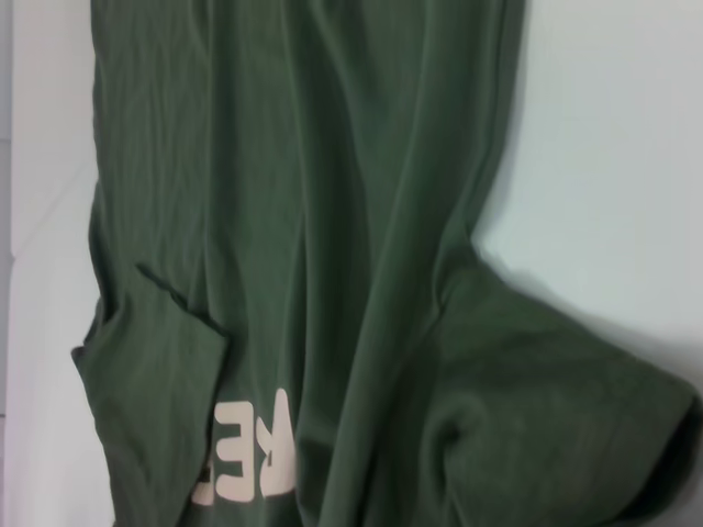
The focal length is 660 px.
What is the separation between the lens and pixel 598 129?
22.3 cm

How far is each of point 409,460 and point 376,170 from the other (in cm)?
12.8

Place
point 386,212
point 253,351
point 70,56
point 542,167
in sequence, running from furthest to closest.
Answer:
point 70,56, point 253,351, point 386,212, point 542,167

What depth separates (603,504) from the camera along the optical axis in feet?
0.657

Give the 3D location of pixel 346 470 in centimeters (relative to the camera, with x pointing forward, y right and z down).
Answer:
(27.3, -0.5, 8.4)

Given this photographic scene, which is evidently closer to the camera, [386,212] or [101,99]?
[386,212]

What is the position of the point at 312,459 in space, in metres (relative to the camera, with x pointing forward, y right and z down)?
(0.304, -0.021, 0.088)

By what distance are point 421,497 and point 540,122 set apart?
0.489 feet

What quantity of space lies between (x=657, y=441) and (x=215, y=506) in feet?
0.926

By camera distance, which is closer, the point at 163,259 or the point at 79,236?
the point at 163,259

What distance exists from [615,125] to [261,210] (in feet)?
0.706

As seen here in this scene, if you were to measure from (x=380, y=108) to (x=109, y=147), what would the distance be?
1.242 feet

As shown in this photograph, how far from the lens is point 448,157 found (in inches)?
10.32

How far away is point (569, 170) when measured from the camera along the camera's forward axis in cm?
22.9

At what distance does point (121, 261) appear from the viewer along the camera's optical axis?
54.9 cm

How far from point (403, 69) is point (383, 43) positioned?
0.021 metres

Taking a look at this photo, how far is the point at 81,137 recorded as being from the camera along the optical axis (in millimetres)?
689

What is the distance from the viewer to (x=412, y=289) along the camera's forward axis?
0.265 meters

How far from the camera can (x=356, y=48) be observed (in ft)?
1.062

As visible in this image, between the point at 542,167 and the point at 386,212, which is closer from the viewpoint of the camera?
the point at 542,167

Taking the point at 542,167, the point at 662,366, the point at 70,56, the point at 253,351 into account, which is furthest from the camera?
the point at 70,56

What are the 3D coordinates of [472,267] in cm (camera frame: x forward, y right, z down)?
(25.5, 4.4, 0.0)

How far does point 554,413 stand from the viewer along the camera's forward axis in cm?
21.5
